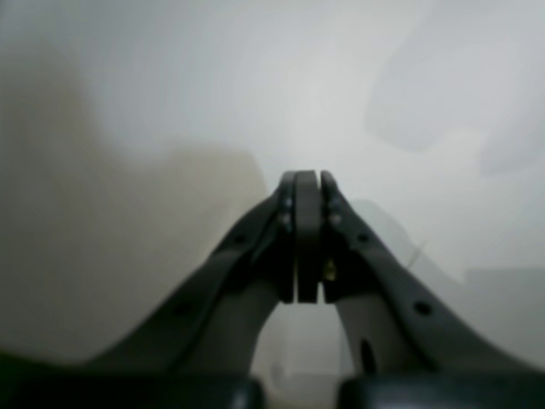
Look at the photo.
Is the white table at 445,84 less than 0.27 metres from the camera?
yep
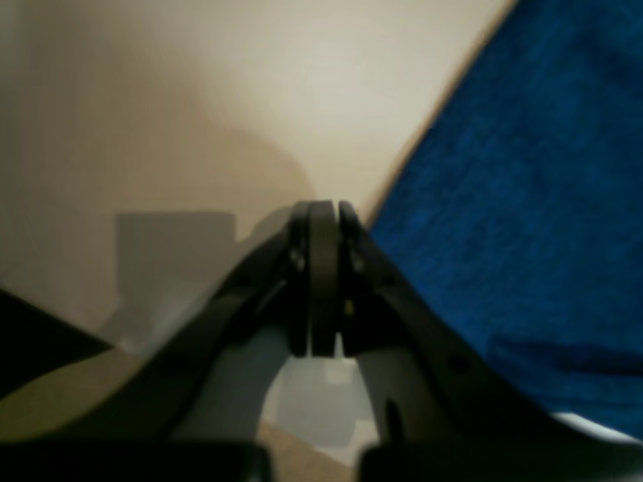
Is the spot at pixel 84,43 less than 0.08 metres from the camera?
nope
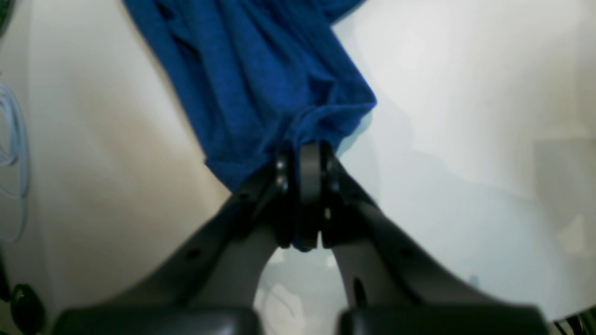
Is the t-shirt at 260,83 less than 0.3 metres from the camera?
yep
